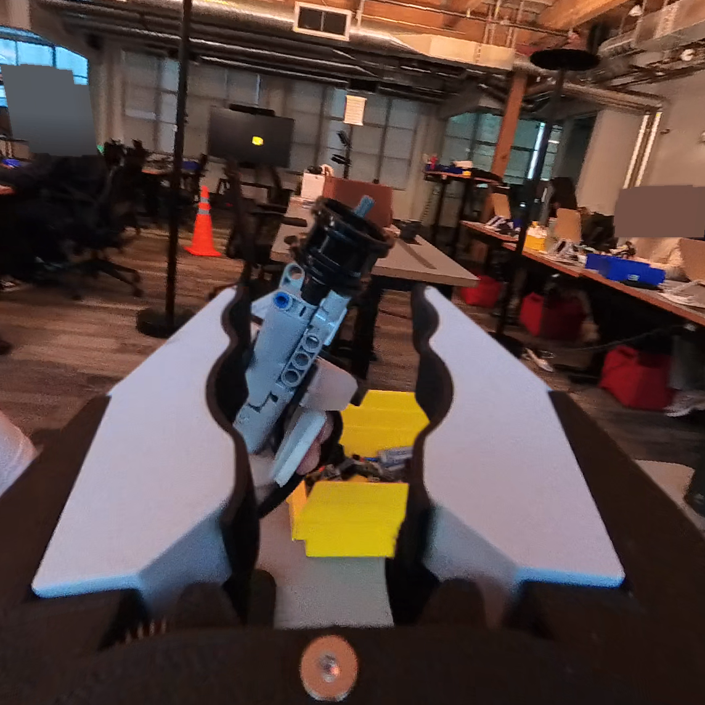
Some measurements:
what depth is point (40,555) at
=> About 6.5 cm
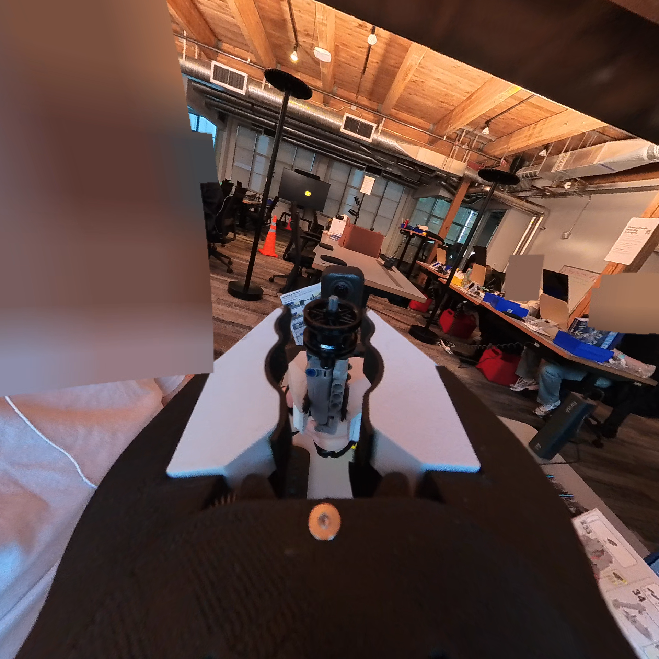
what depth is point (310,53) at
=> About 486.8 cm
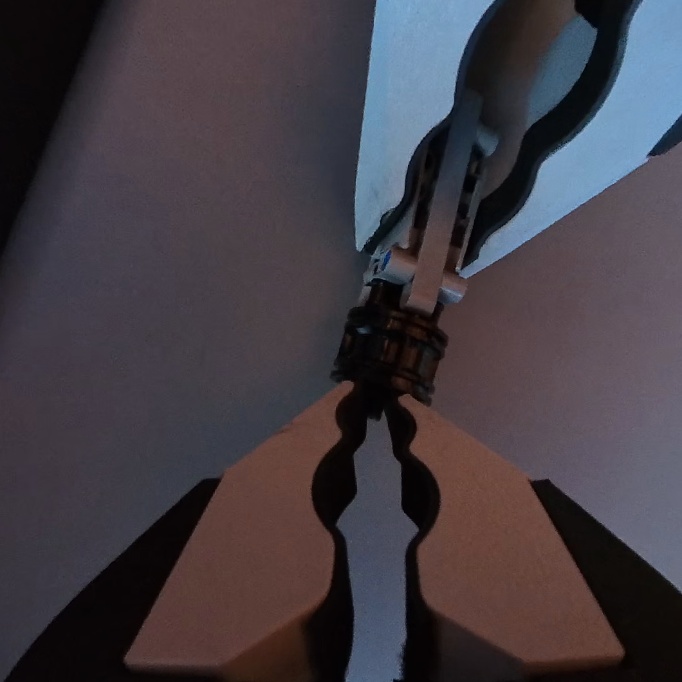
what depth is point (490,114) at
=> About 17.7 cm
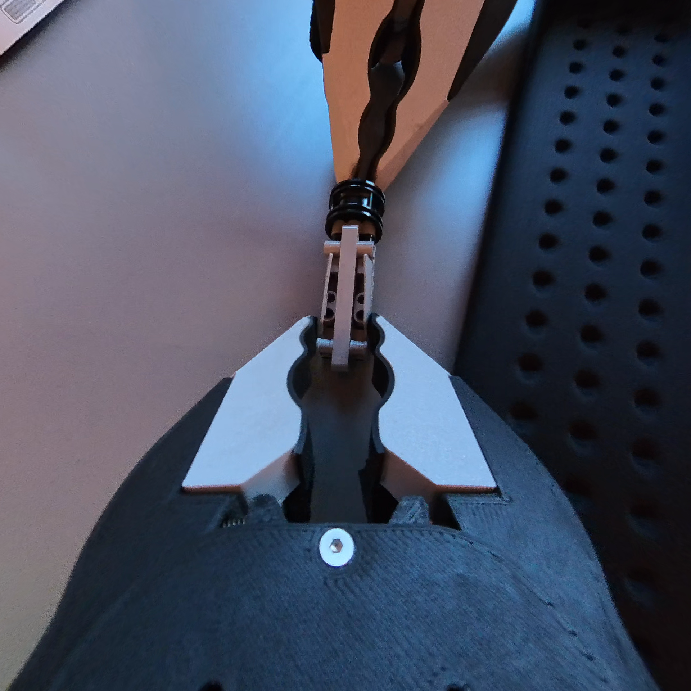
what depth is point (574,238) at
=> About 14.3 cm
